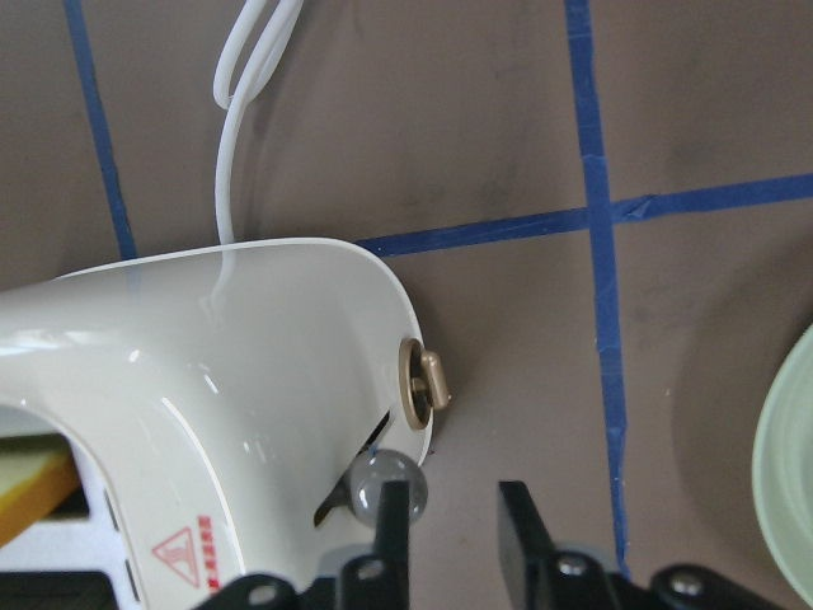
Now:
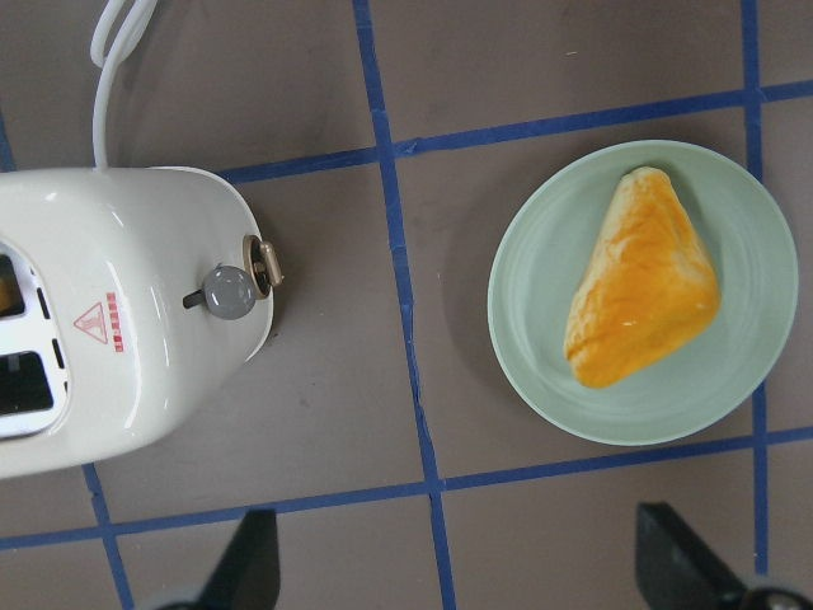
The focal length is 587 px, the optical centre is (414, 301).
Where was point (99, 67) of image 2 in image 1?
[224, 110]
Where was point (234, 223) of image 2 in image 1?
[387, 326]
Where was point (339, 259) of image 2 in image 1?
[524, 361]
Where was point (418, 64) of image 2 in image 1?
[660, 87]
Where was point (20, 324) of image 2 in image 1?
[83, 533]
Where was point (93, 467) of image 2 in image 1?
hidden
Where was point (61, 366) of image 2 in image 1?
[136, 600]
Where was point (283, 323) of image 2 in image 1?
[443, 436]
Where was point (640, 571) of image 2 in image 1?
on the gripper
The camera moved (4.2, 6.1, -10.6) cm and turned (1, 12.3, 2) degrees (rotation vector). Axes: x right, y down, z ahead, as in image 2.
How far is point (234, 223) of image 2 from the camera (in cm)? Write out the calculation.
Same point in image 1: (387, 326)
Lens distortion: small
Corrected for the turn = (387, 326) rotated by (-1, -12.3, -2) degrees = (259, 341)
Parallax in y = 341 - 223 = 118 px
Pixels from centre = 341 - 301 = 40 px
Depth = (focal length * move down - pixels from centre * move ahead) / parallax = (587 * 6.1 - 40 * (-10.6)) / 118 = (3580.7 - (-424)) / 118 = 4004.7 / 118 = 33.9 cm
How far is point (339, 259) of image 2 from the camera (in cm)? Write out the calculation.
Same point in image 1: (524, 361)
Lens distortion: small
Corrected for the turn = (524, 361) rotated by (-1, -12.3, -2) degrees = (399, 369)
Parallax in y = 369 - 259 = 110 px
Pixels from centre = 369 - 301 = 68 px
Depth = (focal length * move down - pixels from centre * move ahead) / parallax = (587 * 6.1 - 68 * (-10.6)) / 110 = (3580.7 - (-720.8)) / 110 = 4301.5 / 110 = 39.1 cm
